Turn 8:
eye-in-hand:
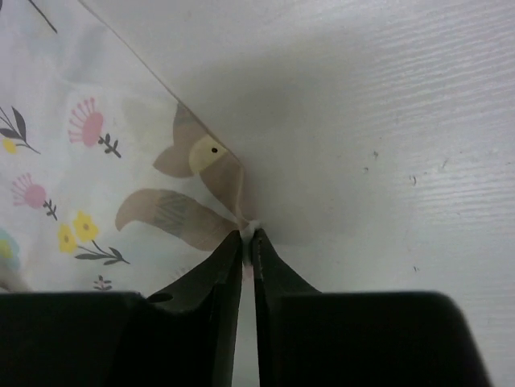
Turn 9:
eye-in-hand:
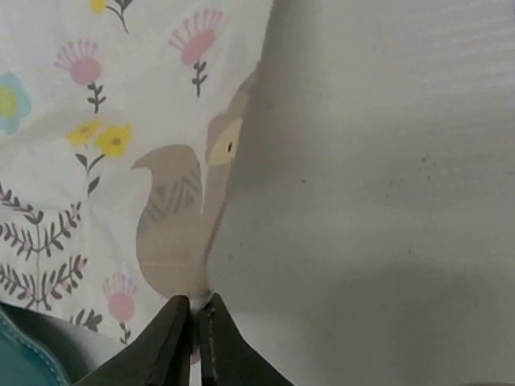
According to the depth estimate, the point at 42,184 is 23 cm from the camera.
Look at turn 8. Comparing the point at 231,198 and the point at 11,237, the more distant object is the point at 11,237.
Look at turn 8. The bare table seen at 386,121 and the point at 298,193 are 4 cm apart.
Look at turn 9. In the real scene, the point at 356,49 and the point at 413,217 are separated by 6 cm, point to point.
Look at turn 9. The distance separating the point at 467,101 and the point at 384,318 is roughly 8 cm.
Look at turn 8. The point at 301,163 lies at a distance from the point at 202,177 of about 4 cm.
